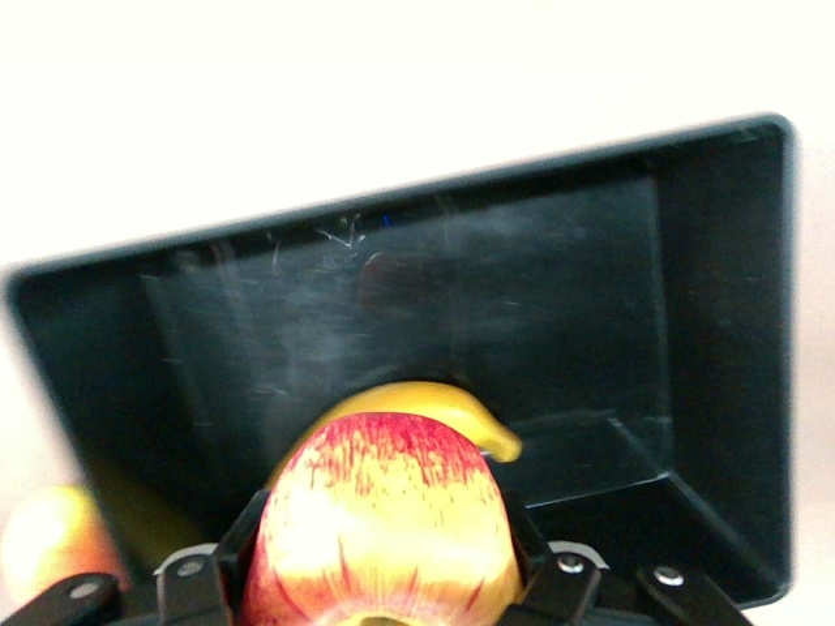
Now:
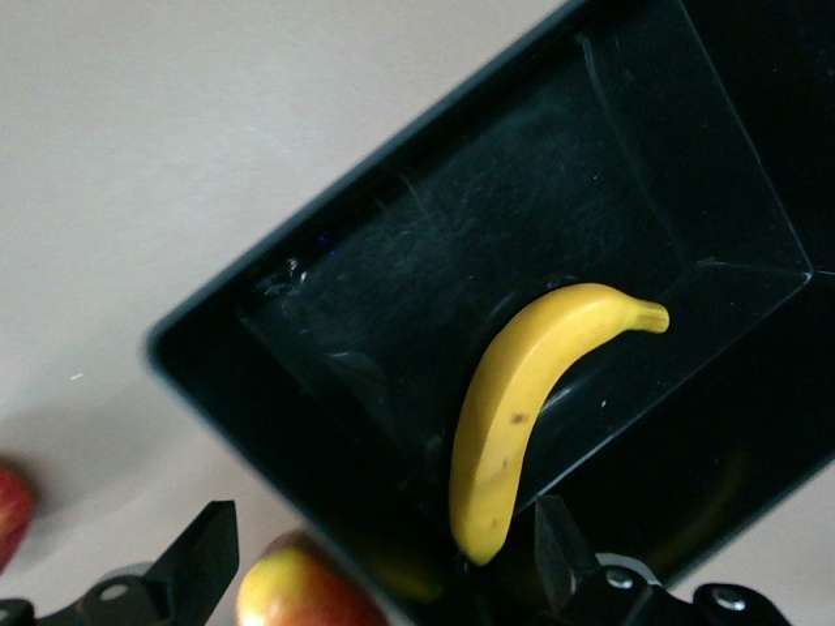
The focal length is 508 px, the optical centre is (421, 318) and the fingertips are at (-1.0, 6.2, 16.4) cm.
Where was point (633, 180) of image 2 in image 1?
[544, 321]
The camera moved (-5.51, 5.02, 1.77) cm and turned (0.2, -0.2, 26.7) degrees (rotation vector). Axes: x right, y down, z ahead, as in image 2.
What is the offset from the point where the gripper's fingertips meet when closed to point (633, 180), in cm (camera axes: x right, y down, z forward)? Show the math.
In image 1: (544, 321)
Lens distortion: small
With the camera's turn undone = (544, 321) rotated by (-0.2, 0.2, -26.7) degrees = (534, 267)
Parallax in x = 534 - 633 = -99 px
Pixels from centre = 534 - 421 = 113 px
Depth = (focal length * move right - pixels from centre * move ahead) / parallax = (508 * (-5.51) - 113 * 1.77) / (-99) = (-2799.08 - 200.01) / (-99) = -2999.09 / (-99) = 30.3 cm
Right of the camera: about 12.8 cm
Down from the camera: about -8.3 cm
Offset = (right, down, depth) - fingertips = (12.8, -8.3, 30.3) - (-1.0, 6.2, 16.4) = (13.8, -14.5, 13.9) cm
Between the fingers? no
